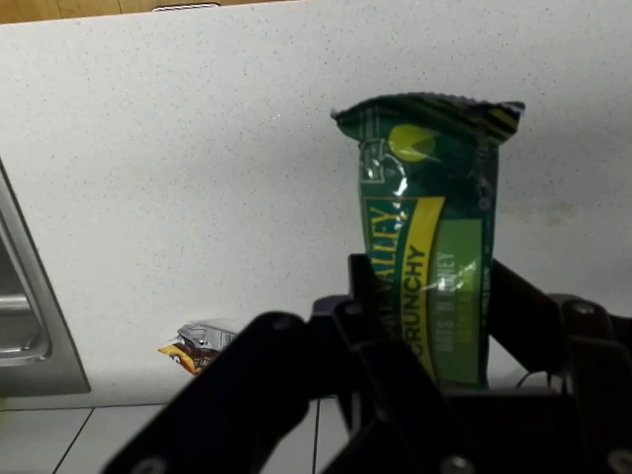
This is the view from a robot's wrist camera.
How far back from the lens is the spot at pixel (278,78) in centimeters? Just the number. Answer: 60.3
what's the real distance the white countertop at (207,164) to the spot at pixel (260,35)
(Unit: centimeters) Just the number. Answer: 18.5
From this vantage point, how far off is the white countertop at (207,164) in centimeters? Just the number. Answer: 66.3
How far do you reckon the spot at pixel (66,235) is from the spot at pixel (179,368) in centimeters? Just the number. Answer: 28.5
Find the real distance, not the image one, between the spot at pixel (156,289) and the spot at pixel (114,312). (Unit: centimeters) Just the number. Answer: 8.7
Give me the depth of the spot at pixel (66,235). (Unit: centimeters) Just the number. Answer: 72.8
please estimate depth for the spot at pixel (156,289)
(Unit: centimeters) Just the number. Answer: 76.3
